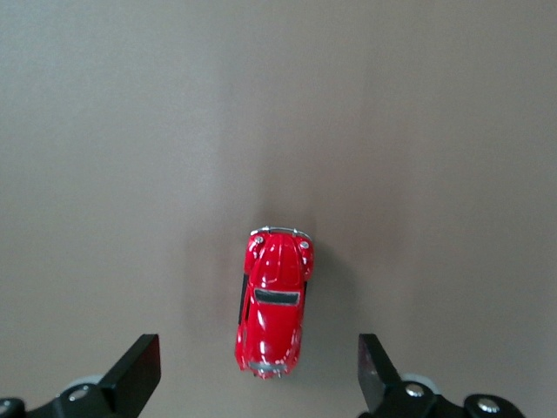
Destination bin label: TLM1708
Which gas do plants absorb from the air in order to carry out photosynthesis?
Plants absorb carbon dioxide in order to carry out photosynthesis.

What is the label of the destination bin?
The label is TLM1708.

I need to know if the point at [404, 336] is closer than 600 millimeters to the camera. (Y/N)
Y

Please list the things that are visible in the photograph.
A toy car, two black gripper jaws and a plain greyish surface are visible.

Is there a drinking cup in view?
No, there is no drinking cup in view.

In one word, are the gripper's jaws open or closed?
Open

